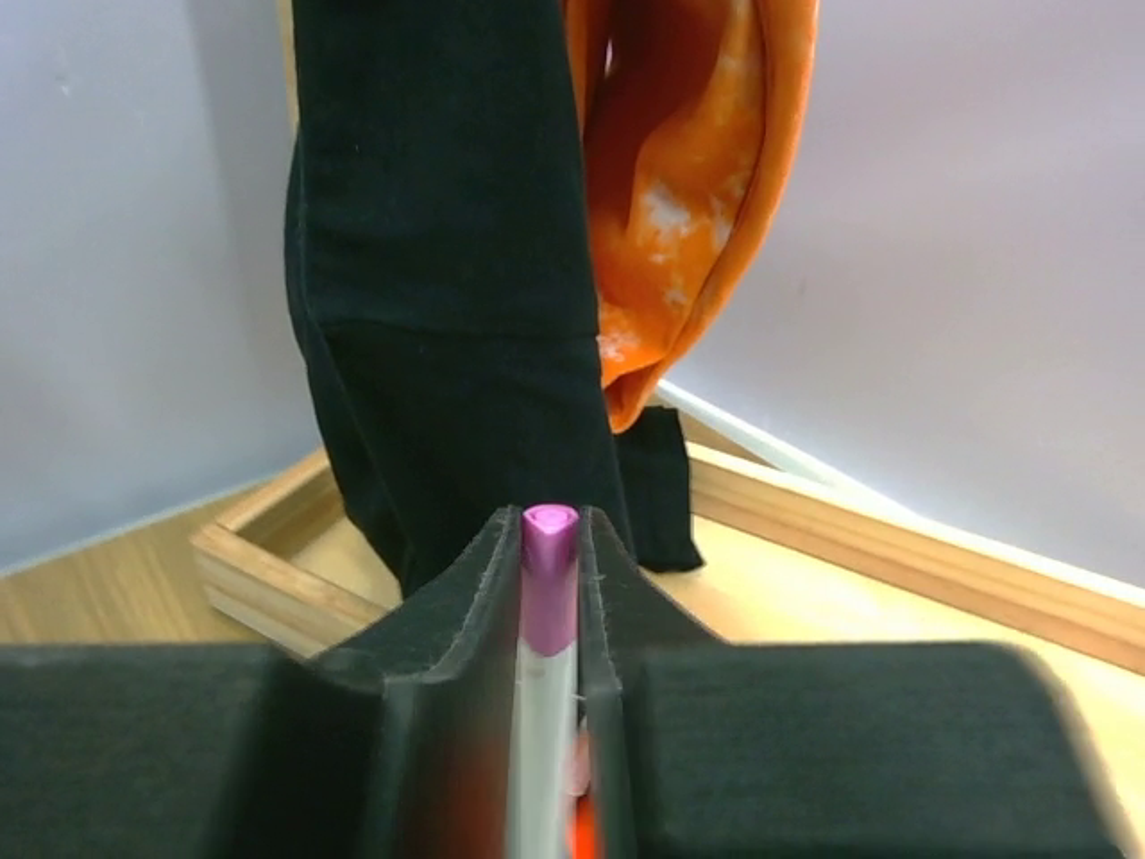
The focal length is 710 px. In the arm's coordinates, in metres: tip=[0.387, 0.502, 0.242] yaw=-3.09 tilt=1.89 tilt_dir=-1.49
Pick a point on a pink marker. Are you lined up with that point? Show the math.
Pink marker: at (546, 645)
Spot straight below the gripper: (548, 526)
Offset right in the image ≈ 0.001 m
Offset up in the image ≈ -0.014 m
Image right, in the arm's axes = (cos(yaw), sin(yaw)) = (cos(-3.09), sin(-3.09)) = (-0.999, -0.052)
Image up, in the arm's axes = (-sin(yaw), cos(yaw)) = (0.052, -0.999)
Move = offset right × image right + offset up × image up = 0.001 × (-0.999, -0.052) + (-0.014) × (0.052, -0.999) = (-0.002, 0.014) m
Goal = tip + move = (0.387, 0.502) + (-0.002, 0.014) = (0.385, 0.516) m
Distance to move = √((-0.002)² + 0.014²) = 0.014 m
Lined up (within 0.02 m)? 0.014 < 0.02, so yes
